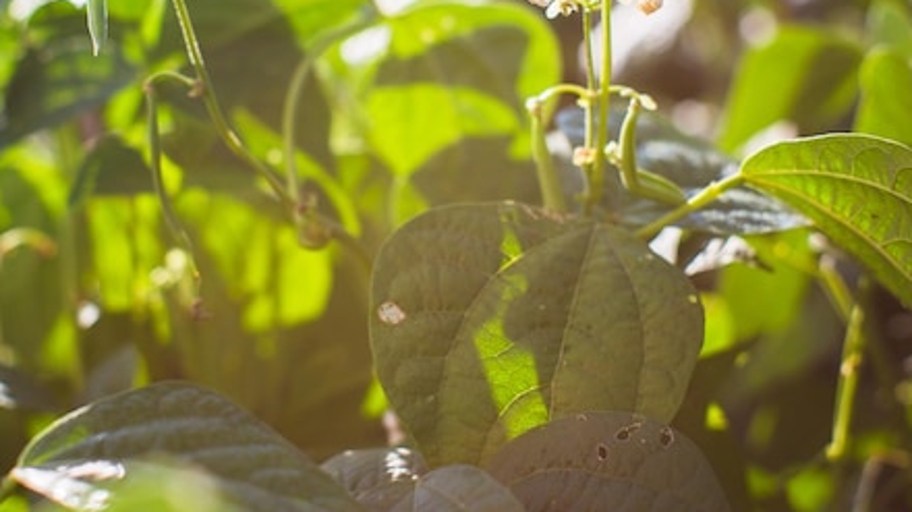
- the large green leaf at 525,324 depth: 0.551 m.
